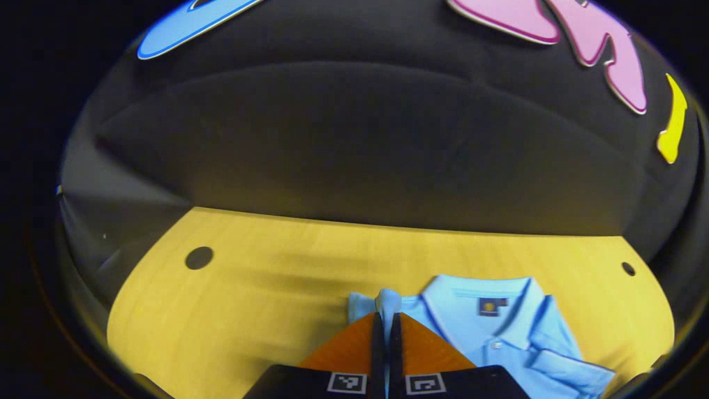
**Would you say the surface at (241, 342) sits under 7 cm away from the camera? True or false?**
false

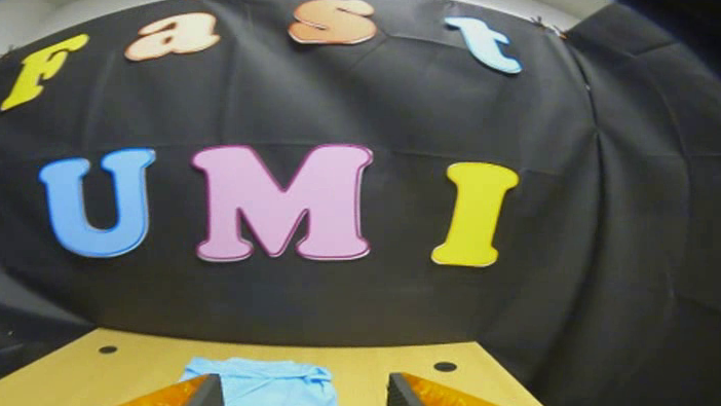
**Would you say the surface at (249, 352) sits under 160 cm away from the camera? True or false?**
true

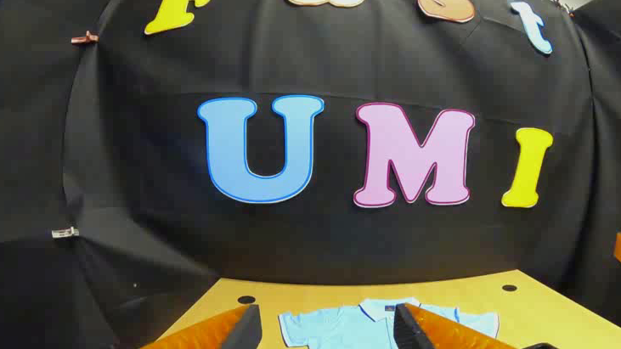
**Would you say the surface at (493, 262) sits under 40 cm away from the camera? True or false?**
false

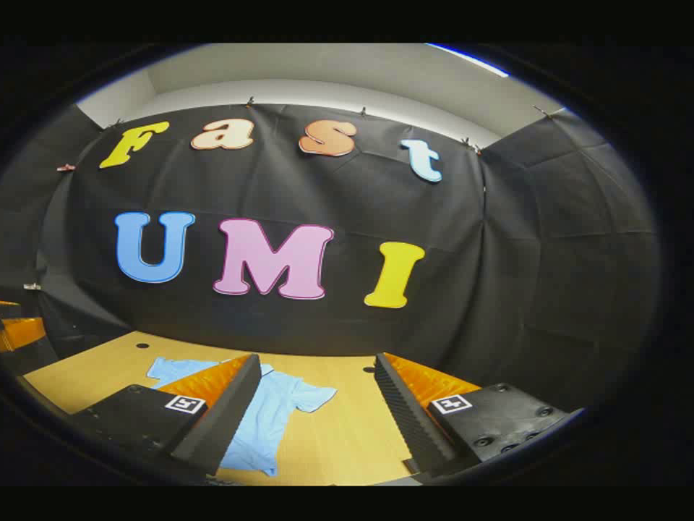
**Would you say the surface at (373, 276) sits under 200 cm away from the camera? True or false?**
true

